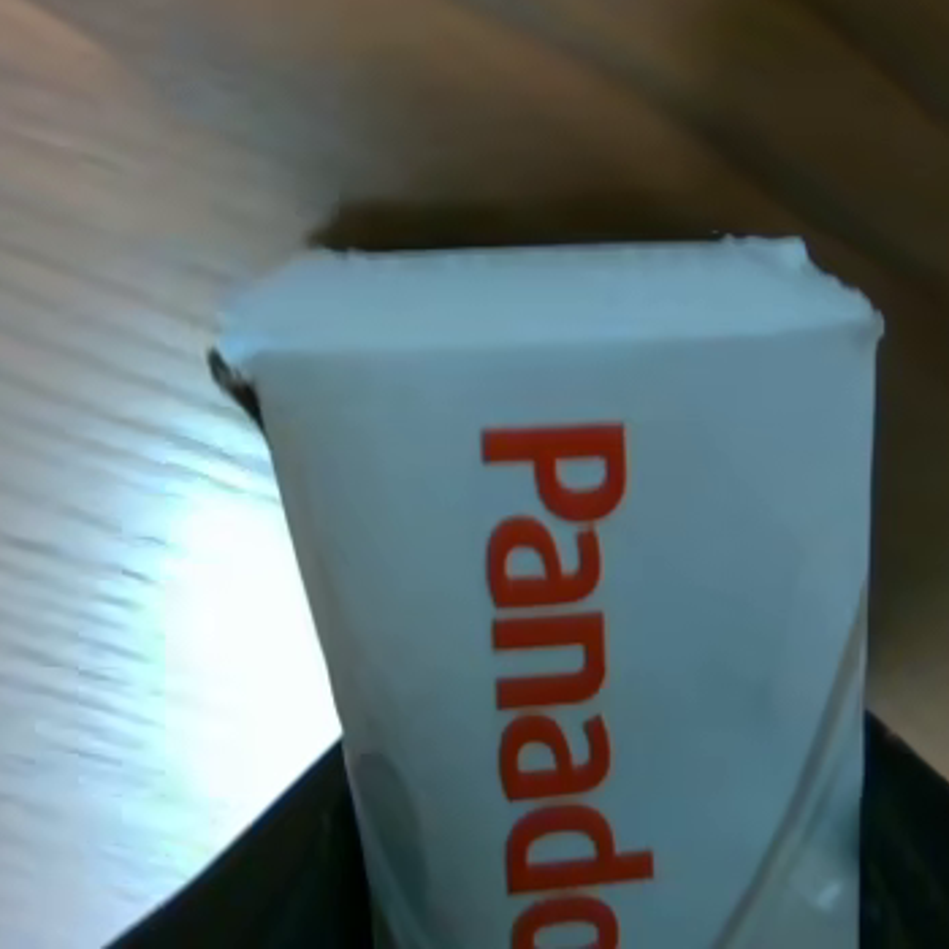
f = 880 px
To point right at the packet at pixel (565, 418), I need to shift 0 inches to the left and 2 inches up.
